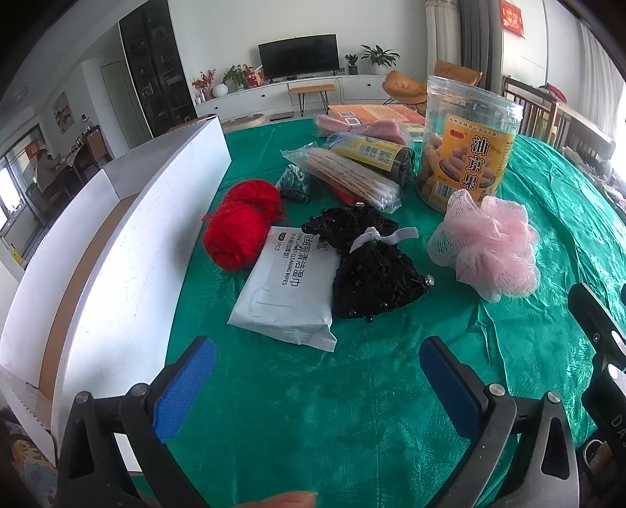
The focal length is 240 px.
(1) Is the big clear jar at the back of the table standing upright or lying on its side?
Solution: Standing upright
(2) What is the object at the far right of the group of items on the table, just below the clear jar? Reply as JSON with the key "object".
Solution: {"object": "pink mesh bath puff"}
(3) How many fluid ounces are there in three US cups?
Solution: Three US cups equal 24 US fluid ounces.
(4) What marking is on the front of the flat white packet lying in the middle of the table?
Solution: Dark printed Chinese text
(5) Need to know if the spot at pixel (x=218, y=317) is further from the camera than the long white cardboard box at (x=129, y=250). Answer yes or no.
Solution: yes
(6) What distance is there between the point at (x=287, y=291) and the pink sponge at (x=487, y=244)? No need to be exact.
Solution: around 7 in
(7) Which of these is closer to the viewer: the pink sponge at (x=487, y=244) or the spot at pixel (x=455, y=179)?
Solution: the pink sponge at (x=487, y=244)
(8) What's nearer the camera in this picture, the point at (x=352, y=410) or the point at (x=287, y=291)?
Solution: the point at (x=352, y=410)
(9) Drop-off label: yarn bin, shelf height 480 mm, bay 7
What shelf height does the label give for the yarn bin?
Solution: 480 mm
